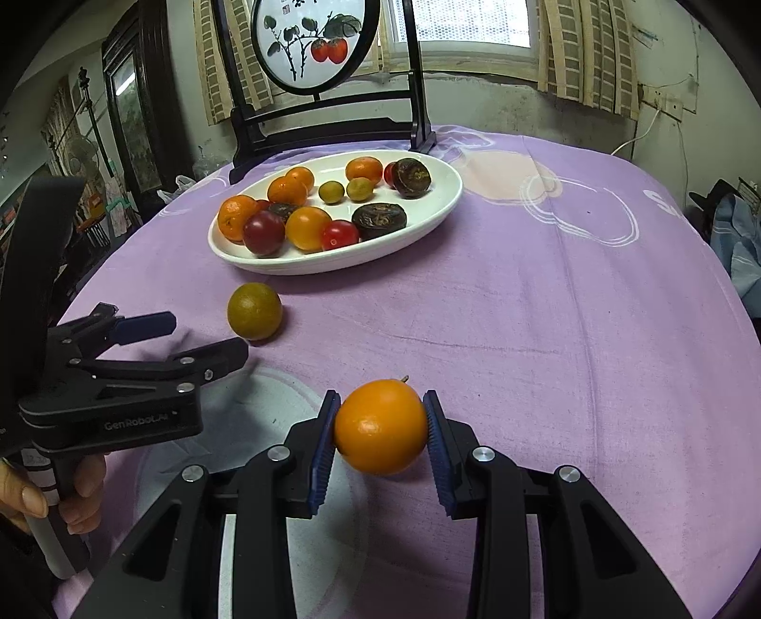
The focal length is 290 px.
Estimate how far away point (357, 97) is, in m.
0.351
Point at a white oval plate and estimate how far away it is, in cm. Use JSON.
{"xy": [445, 185], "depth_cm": 26.5}
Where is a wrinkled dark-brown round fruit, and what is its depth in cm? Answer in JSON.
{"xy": [410, 174], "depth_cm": 26.3}
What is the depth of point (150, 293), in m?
0.249
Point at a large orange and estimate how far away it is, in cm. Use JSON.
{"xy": [381, 424], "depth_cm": 9.3}
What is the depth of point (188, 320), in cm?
20.9
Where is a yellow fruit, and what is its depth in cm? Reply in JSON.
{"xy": [255, 308], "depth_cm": 16.5}
